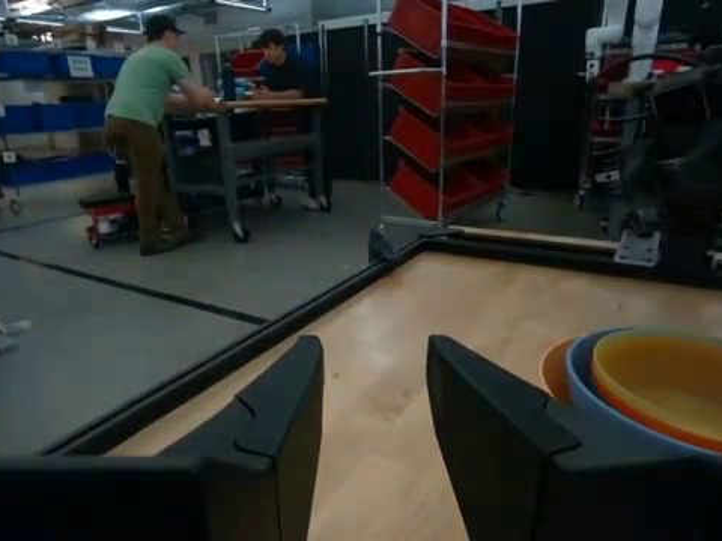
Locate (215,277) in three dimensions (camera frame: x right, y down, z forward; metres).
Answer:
(-0.881, 0.041, 2.909)

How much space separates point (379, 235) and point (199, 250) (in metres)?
2.92

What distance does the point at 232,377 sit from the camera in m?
0.47

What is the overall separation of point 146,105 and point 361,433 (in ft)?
10.97

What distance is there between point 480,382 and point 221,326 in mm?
2336

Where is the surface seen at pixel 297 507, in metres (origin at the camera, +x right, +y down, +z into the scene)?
(-0.010, 0.036, 0.072)

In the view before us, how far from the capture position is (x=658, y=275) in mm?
694

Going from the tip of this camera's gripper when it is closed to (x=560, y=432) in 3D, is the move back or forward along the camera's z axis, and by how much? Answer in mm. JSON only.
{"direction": "back", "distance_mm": 44}

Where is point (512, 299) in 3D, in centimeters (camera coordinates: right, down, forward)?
(19.6, 3.8, 64.4)

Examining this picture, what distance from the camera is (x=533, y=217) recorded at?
3.58 m

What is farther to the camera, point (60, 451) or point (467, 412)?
point (60, 451)

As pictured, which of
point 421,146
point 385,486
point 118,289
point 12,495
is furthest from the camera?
point 421,146

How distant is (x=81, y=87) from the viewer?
16.881 ft

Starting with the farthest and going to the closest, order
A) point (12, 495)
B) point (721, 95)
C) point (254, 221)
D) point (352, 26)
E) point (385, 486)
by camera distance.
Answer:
point (352, 26) → point (254, 221) → point (721, 95) → point (385, 486) → point (12, 495)

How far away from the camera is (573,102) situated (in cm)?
394.5

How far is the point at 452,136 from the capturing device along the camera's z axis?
3.18 meters

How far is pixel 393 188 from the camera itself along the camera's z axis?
3.44 m

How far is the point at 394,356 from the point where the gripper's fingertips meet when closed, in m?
0.40

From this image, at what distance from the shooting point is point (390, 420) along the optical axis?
0.40m

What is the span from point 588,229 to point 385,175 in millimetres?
1431

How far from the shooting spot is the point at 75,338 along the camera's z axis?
221.8 centimetres

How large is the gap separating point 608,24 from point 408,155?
1293mm

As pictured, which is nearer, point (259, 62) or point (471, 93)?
point (471, 93)

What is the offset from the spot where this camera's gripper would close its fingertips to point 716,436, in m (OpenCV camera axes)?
(0.176, 0.064, 0.144)

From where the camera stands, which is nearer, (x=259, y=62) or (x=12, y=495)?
(x=12, y=495)

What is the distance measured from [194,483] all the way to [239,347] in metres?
0.47

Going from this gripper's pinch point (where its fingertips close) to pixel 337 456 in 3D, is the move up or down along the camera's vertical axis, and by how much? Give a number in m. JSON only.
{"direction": "down", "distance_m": 0.118}
